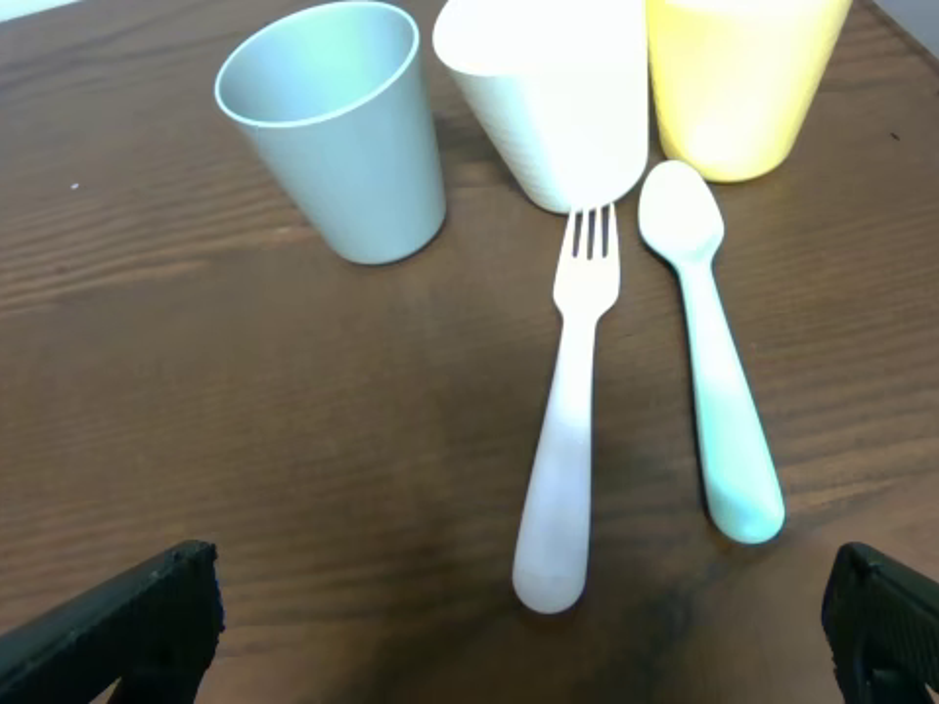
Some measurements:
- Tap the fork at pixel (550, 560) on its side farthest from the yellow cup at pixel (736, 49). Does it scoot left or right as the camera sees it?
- Right
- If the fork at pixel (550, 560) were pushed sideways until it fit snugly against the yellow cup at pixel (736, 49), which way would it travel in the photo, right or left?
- Right
